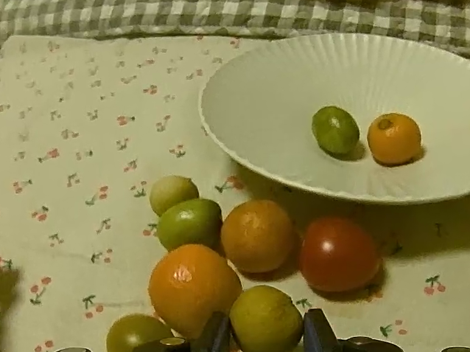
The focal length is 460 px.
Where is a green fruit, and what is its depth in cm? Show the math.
Location: (335, 130)
Edge pixels: (316, 112), (354, 149)
Span in the image = sqrt((354 - 316)^2 + (149 - 112)^2) = 53 px
Real span ≈ 3.3 cm
Distance from the camera = focal length * real span / span in the image = 460 * 3.3 / 53 = 28.6 cm
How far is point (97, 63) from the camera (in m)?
0.43
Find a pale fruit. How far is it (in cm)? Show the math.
Location: (173, 194)
Edge pixels: (150, 202), (192, 181)
Span in the image = sqrt((192 - 150)^2 + (202 - 181)^2) = 47 px
Real span ≈ 2.6 cm
Distance from the camera = focal length * real span / span in the image = 460 * 2.6 / 47 = 25.4 cm
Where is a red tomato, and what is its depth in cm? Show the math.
Location: (340, 255)
Edge pixels: (298, 256), (381, 256)
Span in the image = 381 - 298 = 83 px
Real span ≈ 3.9 cm
Distance from the camera = focal length * real span / span in the image = 460 * 3.9 / 83 = 21.6 cm
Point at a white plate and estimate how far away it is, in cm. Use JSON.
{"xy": [270, 84], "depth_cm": 31.8}
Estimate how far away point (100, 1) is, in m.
0.47
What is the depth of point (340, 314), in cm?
20.3
